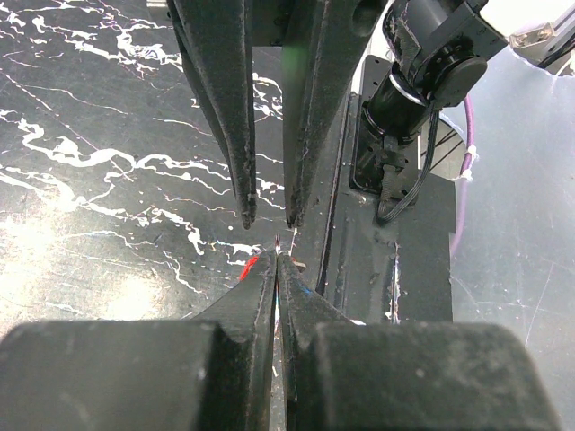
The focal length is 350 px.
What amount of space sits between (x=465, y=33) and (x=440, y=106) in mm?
65

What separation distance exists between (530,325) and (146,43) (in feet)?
1.522

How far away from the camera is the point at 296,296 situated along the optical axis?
0.094 metres

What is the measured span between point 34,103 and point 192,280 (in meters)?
0.207

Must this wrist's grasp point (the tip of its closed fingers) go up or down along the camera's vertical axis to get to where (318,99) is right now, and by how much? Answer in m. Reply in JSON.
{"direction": "up", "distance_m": 0.055}

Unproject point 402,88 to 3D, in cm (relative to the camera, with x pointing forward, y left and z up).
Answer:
(32.5, -11.3, 12.1)

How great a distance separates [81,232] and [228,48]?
22.2 centimetres

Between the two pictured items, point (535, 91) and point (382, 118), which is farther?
point (535, 91)

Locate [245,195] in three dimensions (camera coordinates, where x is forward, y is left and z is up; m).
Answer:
(0.128, 0.013, 0.008)

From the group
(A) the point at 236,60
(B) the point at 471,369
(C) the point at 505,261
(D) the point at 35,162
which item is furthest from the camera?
(C) the point at 505,261

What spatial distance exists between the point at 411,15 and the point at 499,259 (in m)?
0.242

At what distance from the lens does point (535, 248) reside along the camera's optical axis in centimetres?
36.6

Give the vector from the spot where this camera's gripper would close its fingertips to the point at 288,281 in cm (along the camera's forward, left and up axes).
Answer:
(-4.4, -0.4, -0.1)

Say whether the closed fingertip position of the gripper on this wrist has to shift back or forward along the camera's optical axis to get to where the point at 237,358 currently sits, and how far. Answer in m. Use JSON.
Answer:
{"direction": "back", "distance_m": 0.101}

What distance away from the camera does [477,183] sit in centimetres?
38.7

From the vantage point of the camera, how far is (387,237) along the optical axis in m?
0.327

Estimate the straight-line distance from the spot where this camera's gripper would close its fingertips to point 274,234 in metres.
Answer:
0.150

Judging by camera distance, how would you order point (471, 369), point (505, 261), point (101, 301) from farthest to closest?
point (505, 261) → point (101, 301) → point (471, 369)

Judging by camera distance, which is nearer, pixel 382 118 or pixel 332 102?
pixel 332 102

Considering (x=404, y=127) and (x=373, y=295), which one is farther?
(x=404, y=127)

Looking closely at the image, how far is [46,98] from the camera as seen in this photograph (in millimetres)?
302

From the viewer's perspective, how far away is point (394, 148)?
36.5 centimetres

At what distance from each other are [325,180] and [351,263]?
87mm

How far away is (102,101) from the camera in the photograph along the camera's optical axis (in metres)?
0.315

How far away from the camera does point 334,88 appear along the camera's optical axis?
0.350 ft

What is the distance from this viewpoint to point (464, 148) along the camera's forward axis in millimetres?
408

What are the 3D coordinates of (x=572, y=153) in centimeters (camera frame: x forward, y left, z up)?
(45.6, -38.3, 8.4)
